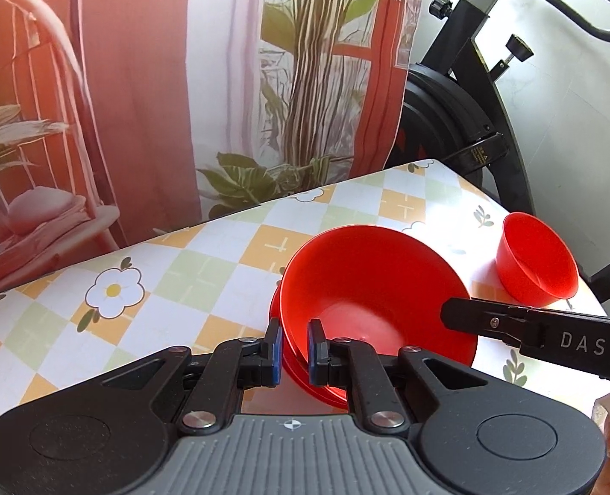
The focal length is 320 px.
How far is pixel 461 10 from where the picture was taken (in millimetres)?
432

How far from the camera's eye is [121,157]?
31.9 cm

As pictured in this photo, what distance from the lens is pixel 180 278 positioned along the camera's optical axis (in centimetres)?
26.0

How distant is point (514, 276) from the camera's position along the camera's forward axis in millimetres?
268

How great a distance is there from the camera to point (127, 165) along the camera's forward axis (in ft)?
1.083

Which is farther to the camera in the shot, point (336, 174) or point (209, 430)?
point (336, 174)

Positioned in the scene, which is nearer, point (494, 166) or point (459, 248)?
point (459, 248)

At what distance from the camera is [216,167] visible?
0.414m

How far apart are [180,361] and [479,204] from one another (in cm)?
42.4

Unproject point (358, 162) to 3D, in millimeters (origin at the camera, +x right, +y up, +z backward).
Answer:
(100, 159, -579)

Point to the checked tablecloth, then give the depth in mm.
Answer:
(171, 281), 256 mm

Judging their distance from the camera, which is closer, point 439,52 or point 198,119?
point 198,119

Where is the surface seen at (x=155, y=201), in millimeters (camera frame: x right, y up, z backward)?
(-198, 62, -388)

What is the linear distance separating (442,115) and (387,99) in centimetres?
16.0

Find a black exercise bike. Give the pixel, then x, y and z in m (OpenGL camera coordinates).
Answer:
(461, 111), at (0.317, 0.272, -0.542)

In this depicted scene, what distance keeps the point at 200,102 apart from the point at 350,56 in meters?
0.234

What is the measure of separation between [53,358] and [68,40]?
0.277 m

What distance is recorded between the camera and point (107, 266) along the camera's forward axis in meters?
0.261

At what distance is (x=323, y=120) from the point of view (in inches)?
18.71
